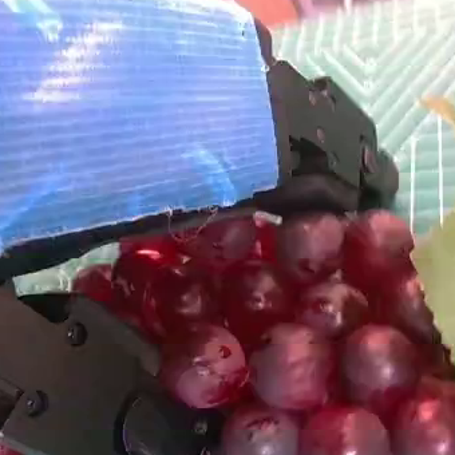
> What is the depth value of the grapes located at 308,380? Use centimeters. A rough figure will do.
10 cm
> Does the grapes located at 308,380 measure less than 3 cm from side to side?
yes
